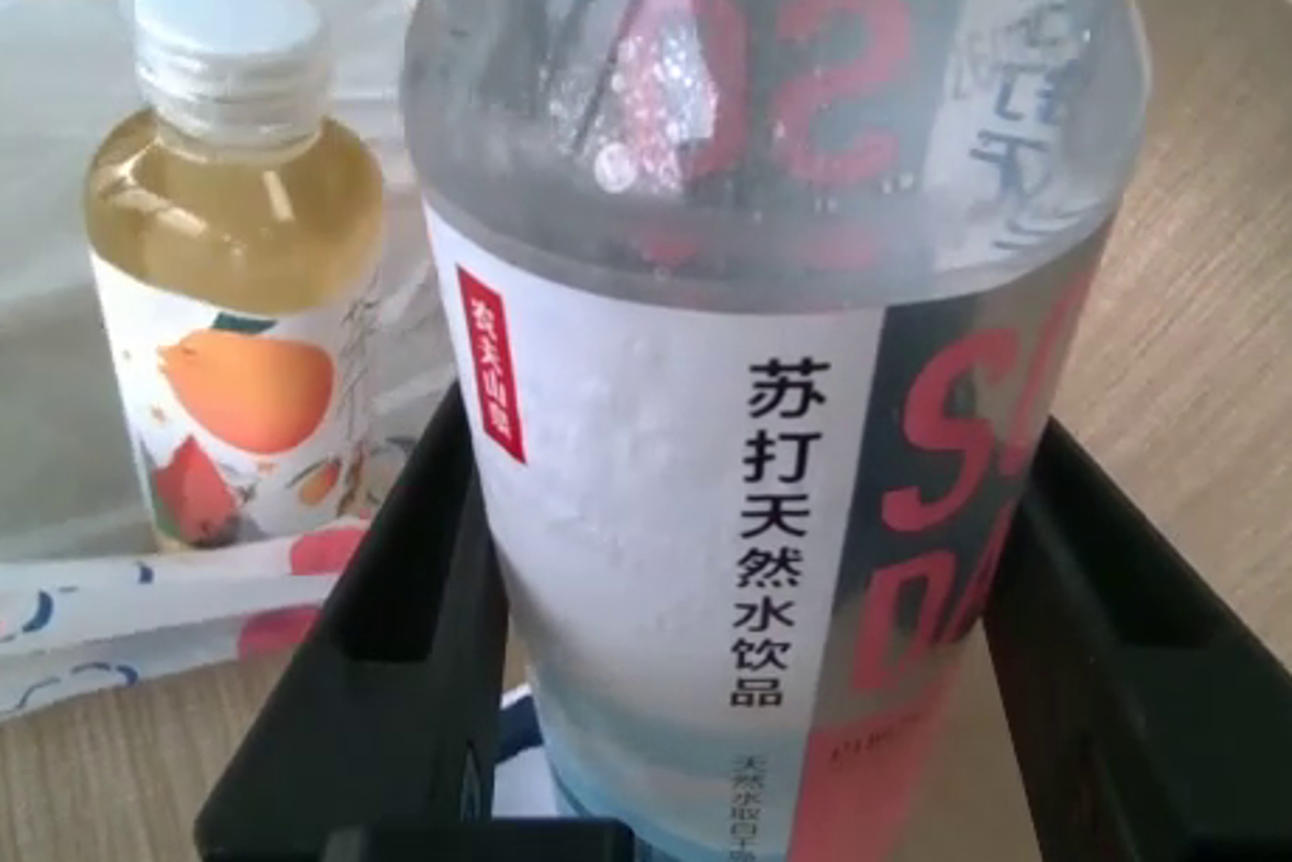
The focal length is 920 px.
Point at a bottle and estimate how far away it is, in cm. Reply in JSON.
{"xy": [237, 186], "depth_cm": 20.1}
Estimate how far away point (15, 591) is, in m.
0.201
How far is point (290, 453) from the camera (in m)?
0.250
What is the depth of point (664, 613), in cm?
8.2
